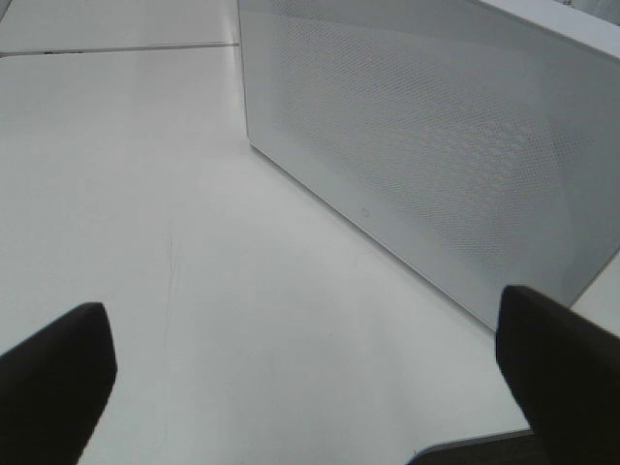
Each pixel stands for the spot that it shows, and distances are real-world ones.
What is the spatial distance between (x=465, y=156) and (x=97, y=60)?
1.848 ft

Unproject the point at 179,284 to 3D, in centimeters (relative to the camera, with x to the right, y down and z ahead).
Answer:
(-11.7, 6.6, 43.7)

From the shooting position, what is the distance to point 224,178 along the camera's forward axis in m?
0.528

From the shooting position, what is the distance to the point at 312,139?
17.88 inches

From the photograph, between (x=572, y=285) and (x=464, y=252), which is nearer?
(x=572, y=285)

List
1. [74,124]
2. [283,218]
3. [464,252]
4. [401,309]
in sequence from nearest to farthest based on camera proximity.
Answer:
1. [464,252]
2. [401,309]
3. [283,218]
4. [74,124]

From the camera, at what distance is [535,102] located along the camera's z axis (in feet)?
0.882

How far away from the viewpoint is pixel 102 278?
440 millimetres

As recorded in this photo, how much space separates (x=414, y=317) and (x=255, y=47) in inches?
11.15

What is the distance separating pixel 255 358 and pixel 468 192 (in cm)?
21.3

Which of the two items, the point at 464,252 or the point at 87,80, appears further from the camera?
the point at 87,80

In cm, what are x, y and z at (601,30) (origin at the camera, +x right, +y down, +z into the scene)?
(14.6, -9.0, 24.1)

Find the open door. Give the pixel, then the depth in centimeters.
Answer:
(437,146), 34.1 centimeters

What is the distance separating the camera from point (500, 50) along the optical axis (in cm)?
26.8

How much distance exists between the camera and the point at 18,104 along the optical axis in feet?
2.000

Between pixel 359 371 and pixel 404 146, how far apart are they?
0.599ft

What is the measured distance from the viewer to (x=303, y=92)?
426 millimetres

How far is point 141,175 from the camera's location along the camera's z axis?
0.529 meters
